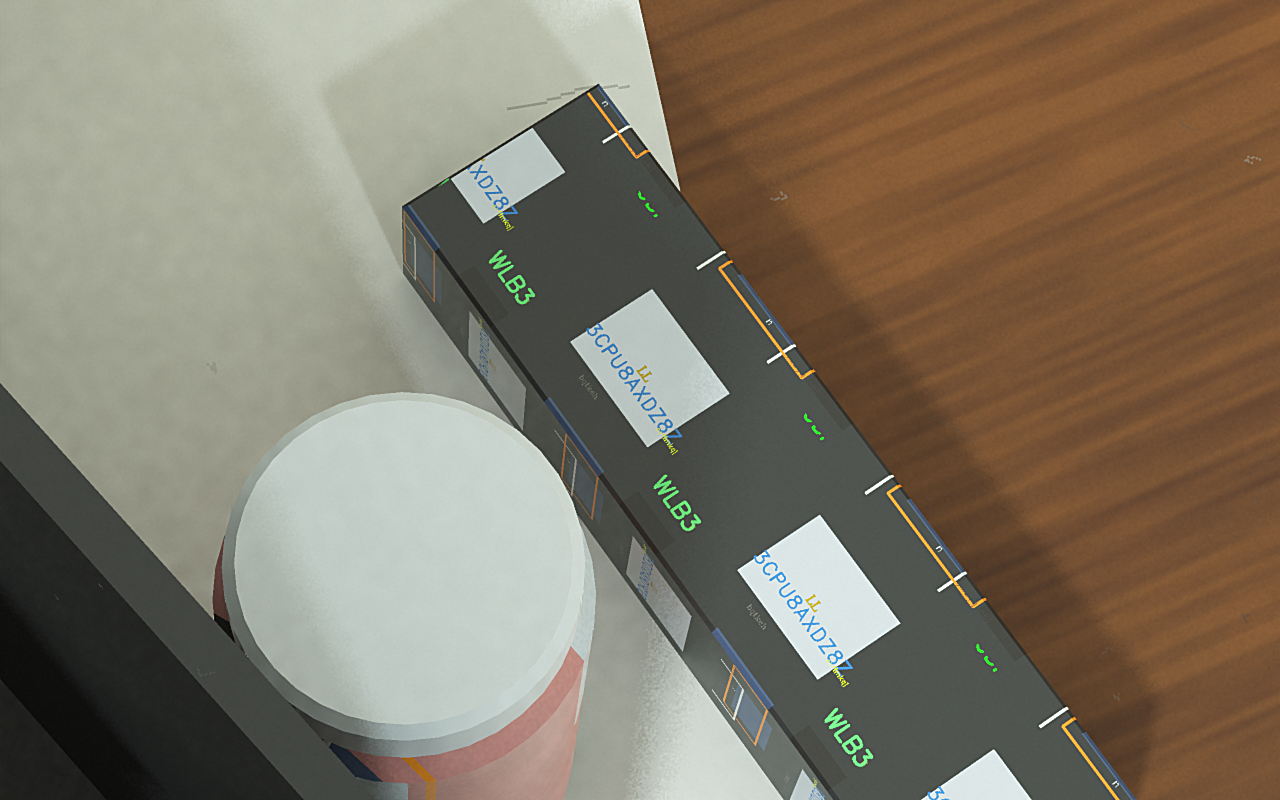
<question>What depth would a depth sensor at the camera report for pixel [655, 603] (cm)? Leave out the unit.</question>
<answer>68.0</answer>
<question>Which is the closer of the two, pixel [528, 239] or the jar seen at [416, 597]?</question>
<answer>jar seen at [416, 597]</answer>
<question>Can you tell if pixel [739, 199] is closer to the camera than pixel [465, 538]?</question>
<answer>No</answer>
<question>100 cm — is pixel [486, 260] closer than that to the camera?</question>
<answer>Yes</answer>
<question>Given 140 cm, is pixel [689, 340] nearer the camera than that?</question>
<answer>Yes</answer>
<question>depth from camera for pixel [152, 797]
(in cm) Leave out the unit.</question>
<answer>60.0</answer>
